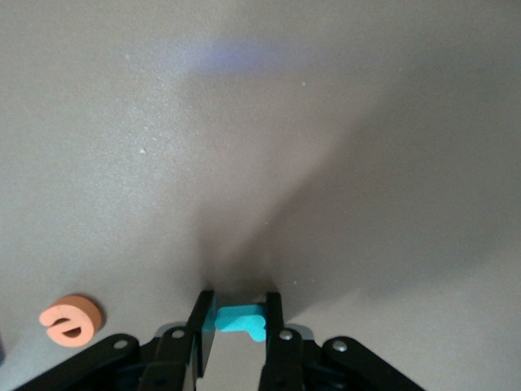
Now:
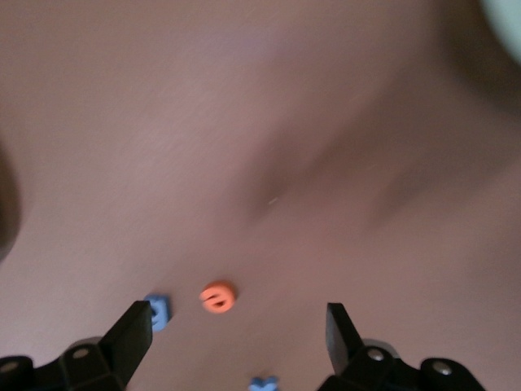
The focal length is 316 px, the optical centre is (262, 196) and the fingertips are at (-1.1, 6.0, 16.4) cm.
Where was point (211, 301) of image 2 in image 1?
[60, 327]
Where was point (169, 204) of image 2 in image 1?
out of view
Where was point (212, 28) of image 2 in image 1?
out of view
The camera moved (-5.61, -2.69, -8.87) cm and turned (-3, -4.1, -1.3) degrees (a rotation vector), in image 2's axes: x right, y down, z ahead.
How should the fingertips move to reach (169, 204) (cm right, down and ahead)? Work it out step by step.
Match in image 1: out of view, so can't triangulate
Depth ≈ 24.0 cm
Right of the camera = (x − centre x) × depth / focal length = (169 − 262) × 24.0 / 316 = -7.1 cm
Down from the camera = (y − centre y) × depth / focal length = (204 − 196) × 24.0 / 316 = 0.6 cm
Offset = (right, down, depth) − fingertips = (-7.1, 0.6, 24.0) − (-1.1, 6.0, 16.4) = (-6.0, -5.4, 7.6) cm
If I closed now, would that point be between the fingertips? no
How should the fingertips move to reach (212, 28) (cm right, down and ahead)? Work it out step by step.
Match in image 1: out of view, so can't triangulate
Depth ≈ 19.6 cm
Right of the camera = (x − centre x) × depth / focal length = (212 − 262) × 19.6 / 316 = -3.1 cm
Down from the camera = (y − centre y) × depth / focal length = (28 − 196) × 19.6 / 316 = -10.4 cm
Offset = (right, down, depth) − fingertips = (-3.1, -10.4, 19.6) − (-1.1, 6.0, 16.4) = (-2.0, -16.4, 3.2) cm
If I closed now, would that point be between the fingertips? no
